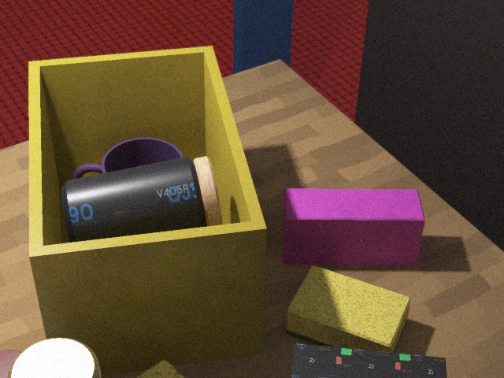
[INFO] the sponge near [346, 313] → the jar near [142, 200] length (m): 0.231
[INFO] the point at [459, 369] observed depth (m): 0.856
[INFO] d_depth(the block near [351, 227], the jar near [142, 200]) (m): 0.124
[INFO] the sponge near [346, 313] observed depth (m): 0.859
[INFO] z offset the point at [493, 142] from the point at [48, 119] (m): 0.199
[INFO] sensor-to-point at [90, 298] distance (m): 0.770
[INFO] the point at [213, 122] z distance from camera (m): 0.948
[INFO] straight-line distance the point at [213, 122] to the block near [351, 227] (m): 0.186
